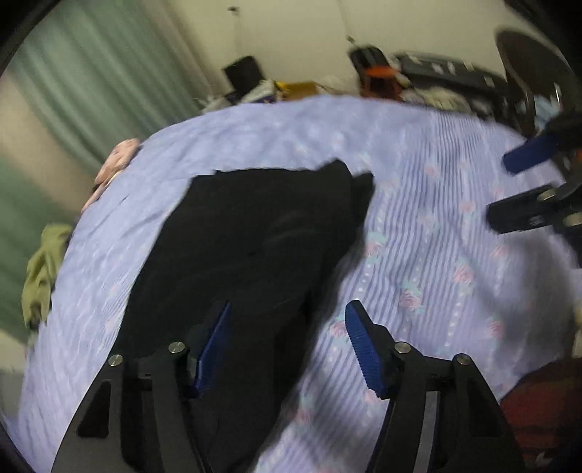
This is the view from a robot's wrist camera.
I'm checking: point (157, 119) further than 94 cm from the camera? yes
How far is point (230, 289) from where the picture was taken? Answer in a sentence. The camera is separated from point (230, 289) by 20.5 cm.
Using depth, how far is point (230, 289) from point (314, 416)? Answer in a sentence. The segment joining point (230, 289) and point (314, 416) has a length of 13.6 cm.
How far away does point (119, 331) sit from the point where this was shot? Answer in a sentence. The camera's distance to point (119, 331) comes out to 22.3 cm.
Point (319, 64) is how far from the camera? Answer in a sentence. Point (319, 64) has a depth from the camera of 148.7 cm.
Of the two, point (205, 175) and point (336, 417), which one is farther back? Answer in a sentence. Between point (205, 175) and point (336, 417), the greater distance from the camera belongs to point (205, 175).
